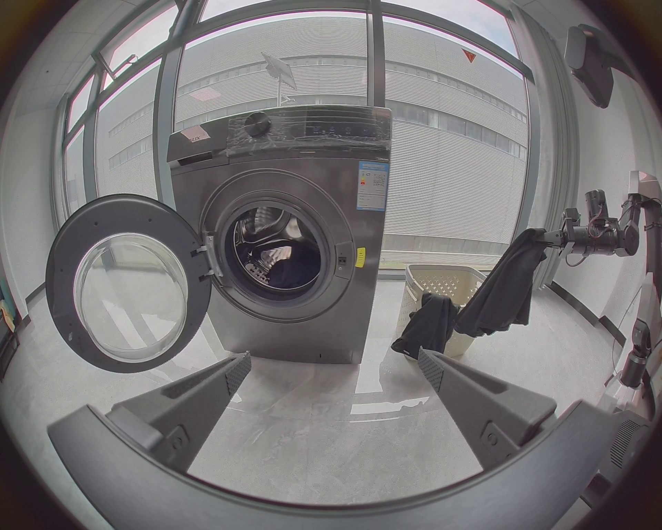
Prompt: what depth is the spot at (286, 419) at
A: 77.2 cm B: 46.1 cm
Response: B

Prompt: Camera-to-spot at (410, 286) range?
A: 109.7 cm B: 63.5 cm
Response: B

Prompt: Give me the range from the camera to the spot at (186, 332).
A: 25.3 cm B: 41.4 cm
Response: B

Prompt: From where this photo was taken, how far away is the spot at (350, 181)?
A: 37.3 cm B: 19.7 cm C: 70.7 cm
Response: A

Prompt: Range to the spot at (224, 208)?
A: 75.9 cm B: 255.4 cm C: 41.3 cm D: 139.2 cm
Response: C

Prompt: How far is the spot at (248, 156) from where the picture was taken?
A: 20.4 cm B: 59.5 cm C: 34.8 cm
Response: C

